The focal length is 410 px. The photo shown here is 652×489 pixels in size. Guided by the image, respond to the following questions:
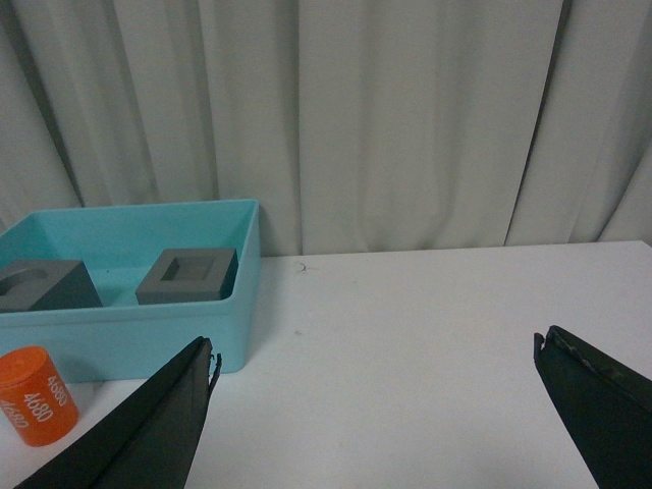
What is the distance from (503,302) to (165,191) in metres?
0.48

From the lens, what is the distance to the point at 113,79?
0.49 m

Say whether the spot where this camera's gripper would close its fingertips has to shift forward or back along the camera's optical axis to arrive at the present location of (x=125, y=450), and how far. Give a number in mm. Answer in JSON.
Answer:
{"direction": "back", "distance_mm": 35}

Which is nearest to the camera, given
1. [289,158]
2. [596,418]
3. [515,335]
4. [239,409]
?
[596,418]

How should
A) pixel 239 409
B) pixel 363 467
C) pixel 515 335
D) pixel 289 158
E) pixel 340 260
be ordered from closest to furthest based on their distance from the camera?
1. pixel 363 467
2. pixel 239 409
3. pixel 515 335
4. pixel 289 158
5. pixel 340 260

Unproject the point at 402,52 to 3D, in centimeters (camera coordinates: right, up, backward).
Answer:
(9.1, 23.6, -48.3)

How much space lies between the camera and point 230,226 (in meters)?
0.58

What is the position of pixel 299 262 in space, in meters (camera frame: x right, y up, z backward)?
(-0.043, -0.020, -0.617)

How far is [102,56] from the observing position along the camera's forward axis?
0.47 meters

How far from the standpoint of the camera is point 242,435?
371mm

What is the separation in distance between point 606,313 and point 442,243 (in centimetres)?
23.4

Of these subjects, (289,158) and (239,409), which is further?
(289,158)

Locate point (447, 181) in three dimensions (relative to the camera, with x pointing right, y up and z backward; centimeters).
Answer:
(17.4, 9.8, -58.4)

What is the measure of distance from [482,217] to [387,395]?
33.1 cm

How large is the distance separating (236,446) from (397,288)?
0.29 meters

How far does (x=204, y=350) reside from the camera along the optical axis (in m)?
0.10

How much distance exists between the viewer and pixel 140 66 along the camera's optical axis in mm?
469

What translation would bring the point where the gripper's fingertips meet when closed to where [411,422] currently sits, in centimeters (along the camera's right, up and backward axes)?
(7.1, -14.0, -28.0)

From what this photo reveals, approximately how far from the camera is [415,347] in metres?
0.46

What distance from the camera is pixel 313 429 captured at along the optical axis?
37.6cm

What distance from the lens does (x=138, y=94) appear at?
1.595ft

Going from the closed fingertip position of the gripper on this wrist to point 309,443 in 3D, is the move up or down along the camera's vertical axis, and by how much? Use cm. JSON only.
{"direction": "down", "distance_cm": 15.2}

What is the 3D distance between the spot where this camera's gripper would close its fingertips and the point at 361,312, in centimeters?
42.1

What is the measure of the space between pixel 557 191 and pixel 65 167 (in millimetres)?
701

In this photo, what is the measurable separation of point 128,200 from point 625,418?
608 mm

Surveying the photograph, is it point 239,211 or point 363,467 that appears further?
point 239,211
